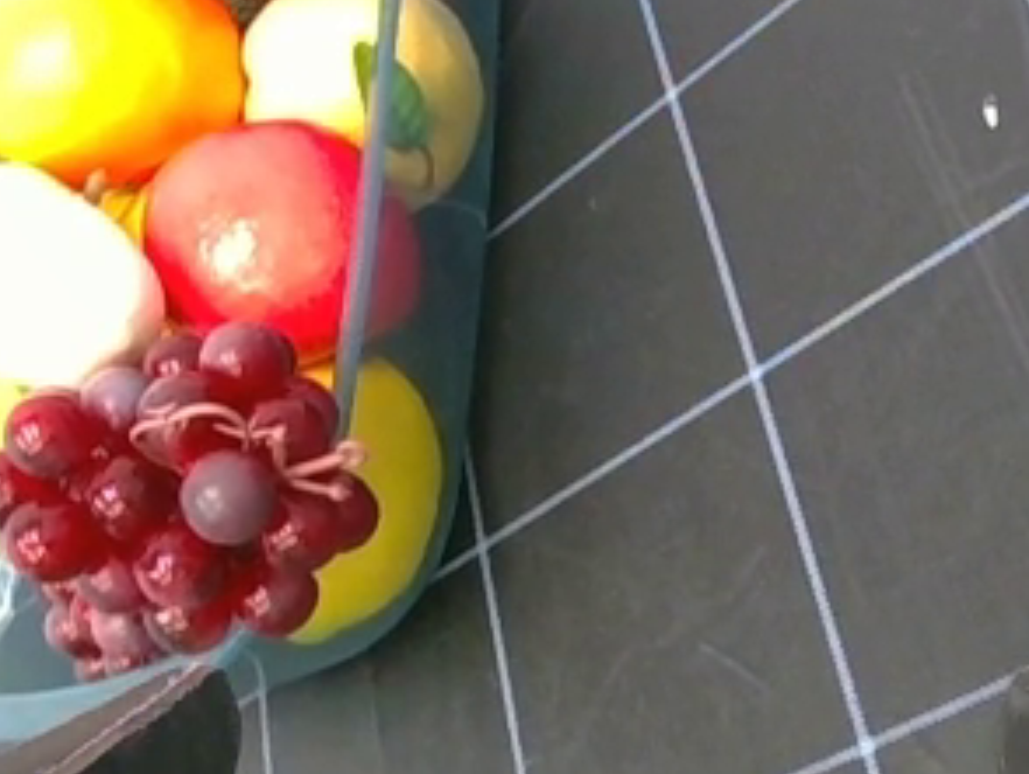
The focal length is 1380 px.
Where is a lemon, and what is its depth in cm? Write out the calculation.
Pixel: (393, 425)
Edge pixels: (355, 624), (412, 386)
Apparent size = √((412 − 355)² + (624 − 386)²) = 245 px
Real size ≈ 7.1 cm
Depth = focal length × real size / apparent size = 1380 × 7.1 / 245 = 40.0 cm
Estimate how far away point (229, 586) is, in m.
0.32
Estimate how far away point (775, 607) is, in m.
0.34
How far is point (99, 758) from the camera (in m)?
0.11
